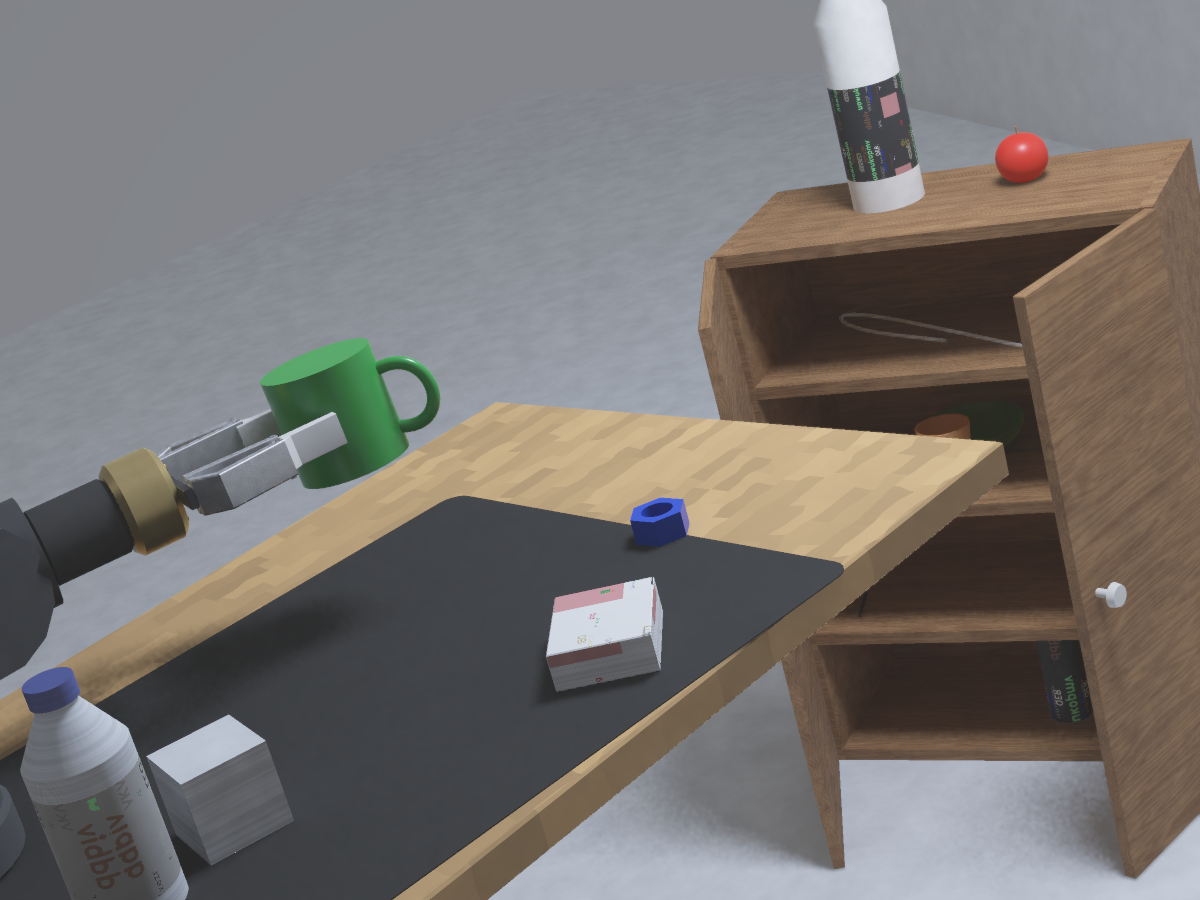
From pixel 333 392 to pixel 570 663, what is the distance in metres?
0.283

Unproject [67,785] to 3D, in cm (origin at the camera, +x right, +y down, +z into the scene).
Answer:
(-30.1, 19.0, 119.2)

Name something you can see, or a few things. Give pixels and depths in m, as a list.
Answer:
- bottle (95, 798): 1.198 m
- nut (660, 522): 1.544 m

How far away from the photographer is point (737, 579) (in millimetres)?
1464

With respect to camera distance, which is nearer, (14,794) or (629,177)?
(14,794)

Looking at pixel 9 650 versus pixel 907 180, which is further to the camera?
pixel 907 180

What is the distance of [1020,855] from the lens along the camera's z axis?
2485mm

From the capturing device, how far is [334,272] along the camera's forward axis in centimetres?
588.3

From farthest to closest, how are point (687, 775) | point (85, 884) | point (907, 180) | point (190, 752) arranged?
point (687, 775) > point (907, 180) > point (190, 752) > point (85, 884)

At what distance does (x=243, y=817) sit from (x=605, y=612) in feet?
0.905

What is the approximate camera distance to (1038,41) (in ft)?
16.937

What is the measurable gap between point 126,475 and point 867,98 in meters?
1.279

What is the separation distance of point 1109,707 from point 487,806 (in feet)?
4.020

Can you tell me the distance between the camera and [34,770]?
3.931 ft

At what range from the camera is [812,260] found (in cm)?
276.2

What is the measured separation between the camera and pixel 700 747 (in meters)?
2.912

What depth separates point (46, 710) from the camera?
1194mm

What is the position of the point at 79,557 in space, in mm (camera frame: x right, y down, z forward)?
(-360, 74, 1459)
